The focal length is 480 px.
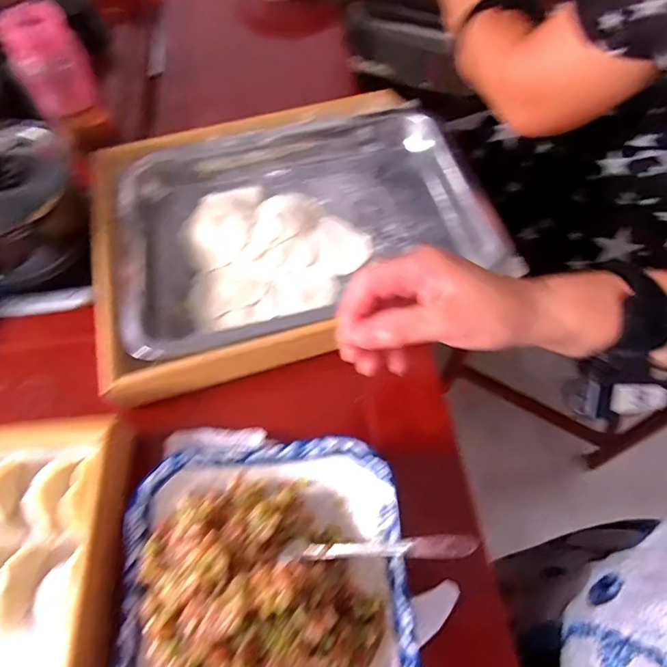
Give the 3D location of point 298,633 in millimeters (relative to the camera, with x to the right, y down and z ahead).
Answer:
(-20, 175, 278)

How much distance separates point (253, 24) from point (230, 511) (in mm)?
742

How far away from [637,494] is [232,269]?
98.5 cm

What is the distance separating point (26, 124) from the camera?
492 mm

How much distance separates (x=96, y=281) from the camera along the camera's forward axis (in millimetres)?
446

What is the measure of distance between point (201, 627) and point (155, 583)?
0.045 meters

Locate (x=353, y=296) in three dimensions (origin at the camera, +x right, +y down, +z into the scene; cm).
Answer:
(1.3, -2.4, 31.1)

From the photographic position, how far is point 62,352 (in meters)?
0.434

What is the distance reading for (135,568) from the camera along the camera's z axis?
319 millimetres

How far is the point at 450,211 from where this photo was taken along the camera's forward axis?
0.491m

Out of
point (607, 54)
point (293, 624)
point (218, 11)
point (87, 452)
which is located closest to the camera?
point (293, 624)

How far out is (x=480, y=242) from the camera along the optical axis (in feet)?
1.522

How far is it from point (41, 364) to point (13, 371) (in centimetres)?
2.6

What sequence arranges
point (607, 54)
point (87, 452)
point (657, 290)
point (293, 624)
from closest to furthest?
point (293, 624)
point (657, 290)
point (87, 452)
point (607, 54)

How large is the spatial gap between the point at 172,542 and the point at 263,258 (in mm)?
266

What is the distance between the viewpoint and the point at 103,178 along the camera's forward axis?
19.72 inches

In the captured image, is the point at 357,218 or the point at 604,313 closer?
the point at 604,313

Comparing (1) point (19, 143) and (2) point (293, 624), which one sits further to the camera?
(1) point (19, 143)

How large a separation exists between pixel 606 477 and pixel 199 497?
98.0 cm

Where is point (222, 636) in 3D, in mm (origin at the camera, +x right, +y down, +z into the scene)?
(-63, 173, 273)

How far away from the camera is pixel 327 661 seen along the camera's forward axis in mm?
277

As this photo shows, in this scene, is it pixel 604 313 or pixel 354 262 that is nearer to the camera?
pixel 604 313

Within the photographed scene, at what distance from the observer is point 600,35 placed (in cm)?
43.5
